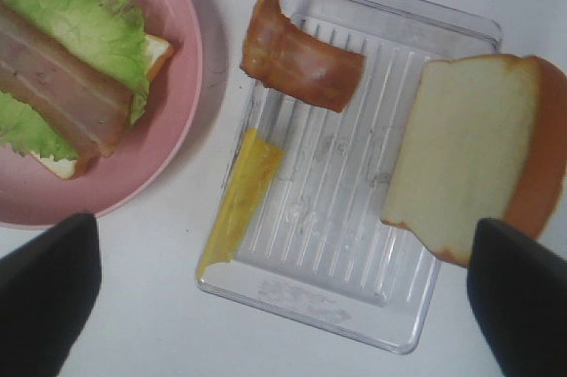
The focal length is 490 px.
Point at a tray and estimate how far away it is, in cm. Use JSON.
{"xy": [317, 262], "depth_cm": 32.4}
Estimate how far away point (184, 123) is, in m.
0.299
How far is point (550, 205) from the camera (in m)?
0.190
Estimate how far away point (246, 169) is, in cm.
30.6
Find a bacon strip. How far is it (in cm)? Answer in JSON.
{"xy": [79, 101], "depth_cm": 29.8}
